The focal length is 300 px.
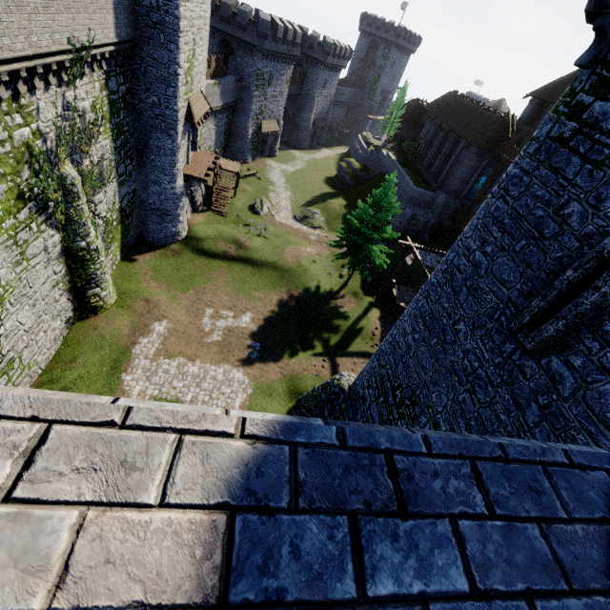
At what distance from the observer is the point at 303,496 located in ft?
3.16

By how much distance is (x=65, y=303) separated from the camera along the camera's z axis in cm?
1727

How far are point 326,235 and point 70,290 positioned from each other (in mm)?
27041

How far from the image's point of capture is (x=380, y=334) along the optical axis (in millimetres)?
26391

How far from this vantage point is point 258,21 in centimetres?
3588

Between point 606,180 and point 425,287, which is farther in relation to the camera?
point 425,287

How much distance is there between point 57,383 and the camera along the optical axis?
15617mm

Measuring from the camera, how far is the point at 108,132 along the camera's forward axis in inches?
723

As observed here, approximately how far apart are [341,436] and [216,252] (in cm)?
2907

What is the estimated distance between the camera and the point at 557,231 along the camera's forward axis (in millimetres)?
6352

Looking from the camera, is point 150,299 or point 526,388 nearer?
point 526,388

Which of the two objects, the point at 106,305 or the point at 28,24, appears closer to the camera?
the point at 28,24

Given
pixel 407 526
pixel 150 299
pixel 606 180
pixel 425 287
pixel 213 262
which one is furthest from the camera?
pixel 213 262

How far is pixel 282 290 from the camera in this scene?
2761 cm

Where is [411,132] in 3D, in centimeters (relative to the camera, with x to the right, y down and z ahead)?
(1922, -3111, 5516)

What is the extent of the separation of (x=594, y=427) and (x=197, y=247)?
28041 mm

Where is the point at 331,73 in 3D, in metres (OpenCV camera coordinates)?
(4.94, -43.60, 57.53)

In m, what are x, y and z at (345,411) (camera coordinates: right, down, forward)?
(1.88, 4.92, 14.13)

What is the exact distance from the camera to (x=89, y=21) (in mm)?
13820

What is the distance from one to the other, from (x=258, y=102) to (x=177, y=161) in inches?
1050

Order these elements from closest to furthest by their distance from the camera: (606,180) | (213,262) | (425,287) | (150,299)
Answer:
(606,180)
(425,287)
(150,299)
(213,262)

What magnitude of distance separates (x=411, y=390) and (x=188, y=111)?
995 inches

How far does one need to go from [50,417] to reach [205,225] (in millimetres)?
32125
